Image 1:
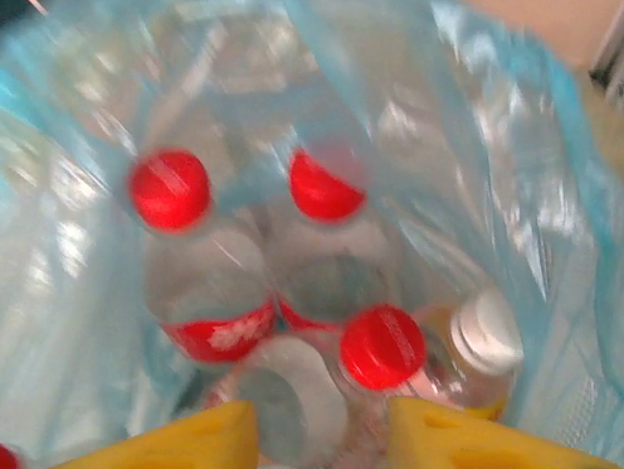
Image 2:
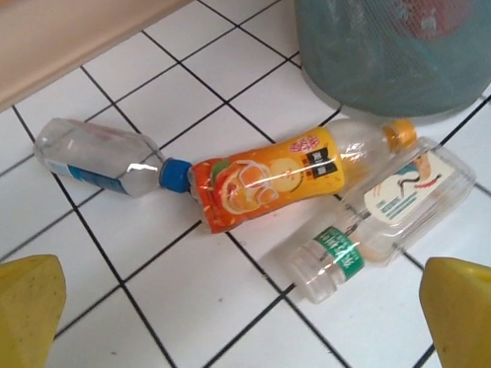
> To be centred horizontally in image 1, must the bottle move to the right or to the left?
right
